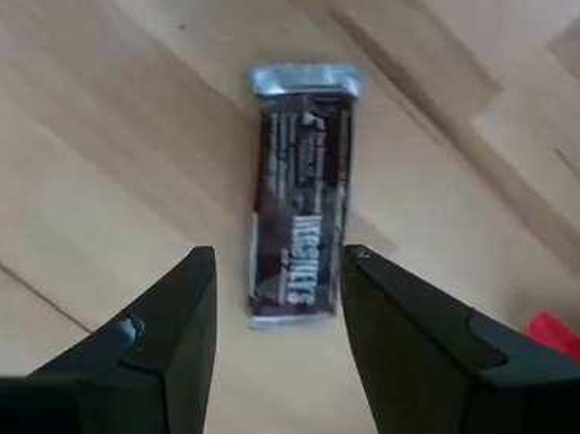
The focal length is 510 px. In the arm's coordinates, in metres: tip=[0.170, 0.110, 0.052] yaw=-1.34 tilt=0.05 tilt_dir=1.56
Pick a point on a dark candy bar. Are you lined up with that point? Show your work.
Dark candy bar: pixel (301, 215)
Going straight down, the gripper lands at: (285, 193)
Error right in the picture ≈ 0.006 m
Error up in the picture ≈ -0.006 m
Picture right, in the arm's axes = (cos(yaw), sin(yaw)) = (cos(-1.34), sin(-1.34)) = (0.229, -0.973)
Picture up, in the arm's axes = (-sin(yaw), cos(yaw)) = (0.973, 0.229)
Move = error right · picture right + error up · picture up = 0.006 · (0.229, -0.973) + (-0.006) · (0.973, 0.229) = (-0.004, -0.007) m
New position = tip + move = (0.170, 0.110) + (-0.004, -0.007) = (0.166, 0.103) m
Distance to move = √((-0.004)² + (-0.007)²) = 0.008 m
Lined up (within 0.02 m)? 0.008 < 0.02, so yes
